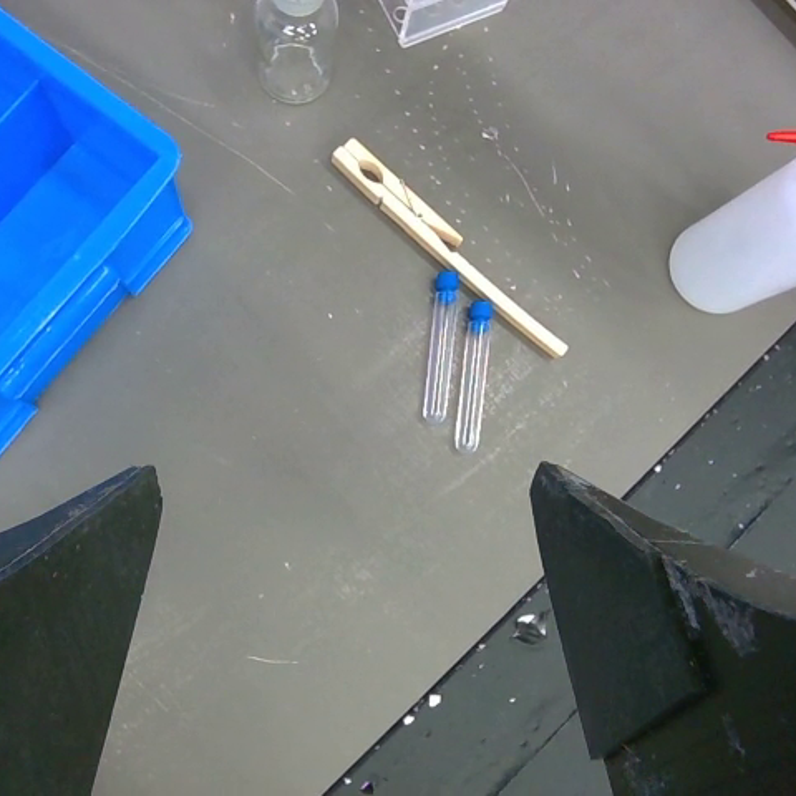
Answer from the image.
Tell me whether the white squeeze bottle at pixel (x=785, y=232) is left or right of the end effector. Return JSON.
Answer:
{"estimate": "right"}
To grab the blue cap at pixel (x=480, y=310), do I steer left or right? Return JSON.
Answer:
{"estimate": "right"}
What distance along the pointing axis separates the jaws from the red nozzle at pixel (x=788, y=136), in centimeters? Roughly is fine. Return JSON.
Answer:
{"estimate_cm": 18}
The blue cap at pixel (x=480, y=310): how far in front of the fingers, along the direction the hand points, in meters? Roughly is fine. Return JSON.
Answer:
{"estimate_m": 0.20}
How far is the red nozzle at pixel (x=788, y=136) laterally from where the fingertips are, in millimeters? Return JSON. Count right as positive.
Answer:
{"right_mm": 187}
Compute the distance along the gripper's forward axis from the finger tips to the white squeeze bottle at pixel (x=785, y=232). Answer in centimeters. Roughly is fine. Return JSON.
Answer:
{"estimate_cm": 18}
